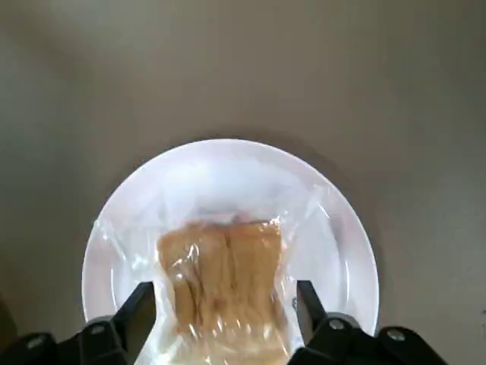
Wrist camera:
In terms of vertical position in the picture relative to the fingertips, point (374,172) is further up.
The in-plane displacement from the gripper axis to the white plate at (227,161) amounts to 2 mm to the left and 64 mm up.
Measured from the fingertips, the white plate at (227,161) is 78 mm away.
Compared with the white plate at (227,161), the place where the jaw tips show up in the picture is lower.
